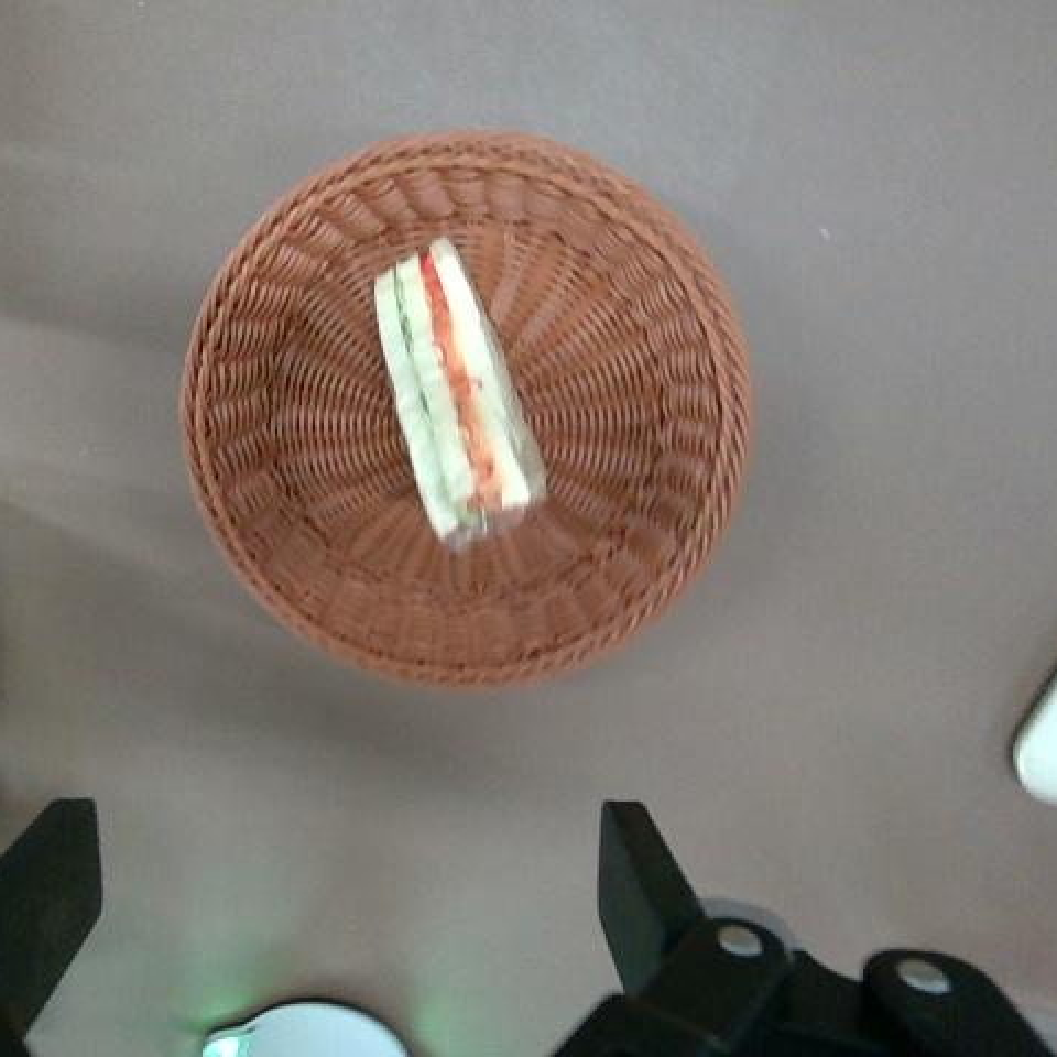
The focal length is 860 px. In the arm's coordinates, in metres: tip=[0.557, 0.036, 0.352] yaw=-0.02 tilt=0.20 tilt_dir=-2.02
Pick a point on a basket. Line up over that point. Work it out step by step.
Basket: at (602, 296)
Going straight down, the gripper lands at: (434, 474)
Error right in the picture ≈ 0.083 m
Error up in the picture ≈ 0.072 m
Picture right, in the arm's axes = (cos(yaw), sin(yaw)) = (cos(-0.02), sin(-0.02)) = (1.000, -0.020)
Picture up, in the arm's axes = (-sin(yaw), cos(yaw)) = (0.020, 1.000)
Move = error right × picture right + error up × picture up = 0.083 × (1.000, -0.020) + 0.072 × (0.020, 1.000) = (0.084, 0.070) m
New position = tip + move = (0.557, 0.036) + (0.084, 0.070) = (0.641, 0.106) m
Distance to move = √(0.084² + 0.070²) = 0.109 m
Lined up before the move (within 0.02 m)? 0.109 ≥ 0.02, so no
